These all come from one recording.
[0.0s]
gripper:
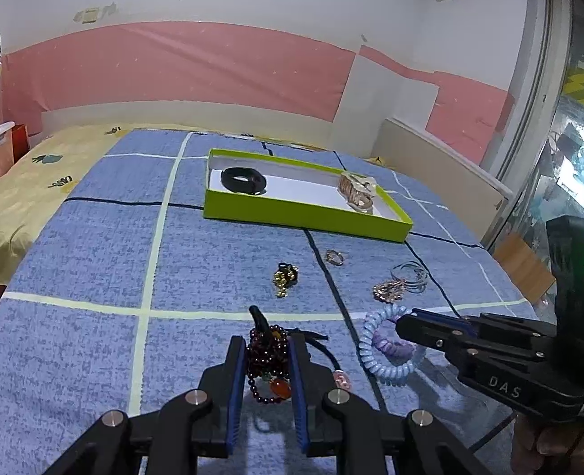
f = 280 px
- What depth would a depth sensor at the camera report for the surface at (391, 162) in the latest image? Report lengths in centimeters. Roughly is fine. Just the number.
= 148
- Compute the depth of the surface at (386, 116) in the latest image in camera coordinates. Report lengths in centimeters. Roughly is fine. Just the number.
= 155
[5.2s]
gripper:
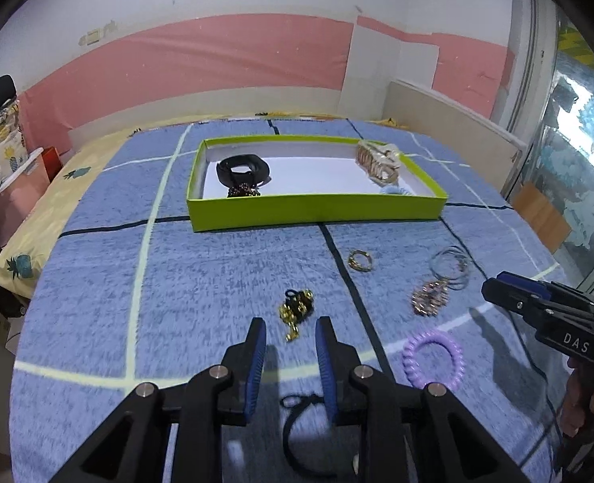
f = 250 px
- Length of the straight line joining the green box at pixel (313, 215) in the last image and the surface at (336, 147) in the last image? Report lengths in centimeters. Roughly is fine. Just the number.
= 17
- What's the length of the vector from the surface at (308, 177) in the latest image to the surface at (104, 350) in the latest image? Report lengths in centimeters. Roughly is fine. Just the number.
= 27
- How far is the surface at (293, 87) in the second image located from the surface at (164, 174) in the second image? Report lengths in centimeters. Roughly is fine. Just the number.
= 125
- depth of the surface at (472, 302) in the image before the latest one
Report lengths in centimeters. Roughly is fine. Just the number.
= 32
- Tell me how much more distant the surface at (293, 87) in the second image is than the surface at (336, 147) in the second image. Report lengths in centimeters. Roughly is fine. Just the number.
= 88
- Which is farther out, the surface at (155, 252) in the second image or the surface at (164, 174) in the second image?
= surface at (164, 174) in the second image
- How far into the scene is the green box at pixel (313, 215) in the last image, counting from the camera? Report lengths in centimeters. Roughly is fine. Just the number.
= 22
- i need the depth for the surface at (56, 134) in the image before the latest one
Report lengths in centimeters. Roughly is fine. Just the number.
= 104
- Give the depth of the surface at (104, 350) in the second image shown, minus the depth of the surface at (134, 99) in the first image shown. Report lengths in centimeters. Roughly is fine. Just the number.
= -107
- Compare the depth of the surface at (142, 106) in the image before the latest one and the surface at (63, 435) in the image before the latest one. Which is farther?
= surface at (142, 106) in the image before the latest one
